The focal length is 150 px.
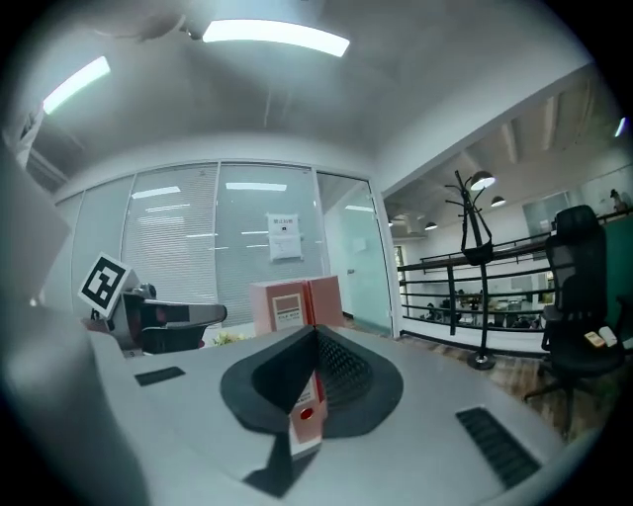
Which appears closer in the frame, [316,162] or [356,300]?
[316,162]

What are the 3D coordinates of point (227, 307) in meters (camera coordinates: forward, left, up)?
(1.214, 0.793, -0.510)

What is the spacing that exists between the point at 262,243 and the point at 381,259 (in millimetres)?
1615

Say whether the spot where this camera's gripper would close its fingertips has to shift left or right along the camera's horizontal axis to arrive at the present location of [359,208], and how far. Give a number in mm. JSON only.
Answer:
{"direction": "right", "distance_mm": 753}

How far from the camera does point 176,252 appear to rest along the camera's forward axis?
1.106 meters

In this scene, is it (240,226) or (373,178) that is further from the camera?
(373,178)

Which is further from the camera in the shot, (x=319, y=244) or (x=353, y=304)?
(x=353, y=304)

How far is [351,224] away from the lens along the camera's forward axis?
8.611ft

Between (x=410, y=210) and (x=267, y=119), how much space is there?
162.70 inches

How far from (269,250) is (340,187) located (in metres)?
1.361

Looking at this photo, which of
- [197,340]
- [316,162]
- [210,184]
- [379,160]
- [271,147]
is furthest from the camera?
[379,160]

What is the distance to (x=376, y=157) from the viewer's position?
6.913ft

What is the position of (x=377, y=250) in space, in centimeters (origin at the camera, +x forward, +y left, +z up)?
(210.6, -93.0, 2.9)

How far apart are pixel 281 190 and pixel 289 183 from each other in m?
0.142

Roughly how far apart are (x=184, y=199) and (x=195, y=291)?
0.939 m

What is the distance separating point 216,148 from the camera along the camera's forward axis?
1379 mm

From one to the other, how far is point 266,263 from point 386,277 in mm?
1602

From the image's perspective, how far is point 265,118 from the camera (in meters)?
1.496

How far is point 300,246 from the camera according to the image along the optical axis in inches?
60.99

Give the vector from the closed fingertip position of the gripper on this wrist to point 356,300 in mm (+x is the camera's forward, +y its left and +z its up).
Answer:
(2496, -778, -835)

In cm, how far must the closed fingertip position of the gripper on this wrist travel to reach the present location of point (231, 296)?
141.1

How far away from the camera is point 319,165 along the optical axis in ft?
5.949

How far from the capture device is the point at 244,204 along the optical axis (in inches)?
55.95

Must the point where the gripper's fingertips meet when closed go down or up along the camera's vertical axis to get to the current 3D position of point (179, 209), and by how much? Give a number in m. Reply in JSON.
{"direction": "up", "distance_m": 0.493}

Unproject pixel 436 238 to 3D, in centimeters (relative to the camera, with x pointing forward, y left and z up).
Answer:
(358.2, -352.0, 39.9)

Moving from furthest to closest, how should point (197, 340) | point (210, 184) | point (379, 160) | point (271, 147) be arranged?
point (379, 160), point (271, 147), point (210, 184), point (197, 340)

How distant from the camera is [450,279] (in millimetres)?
1334
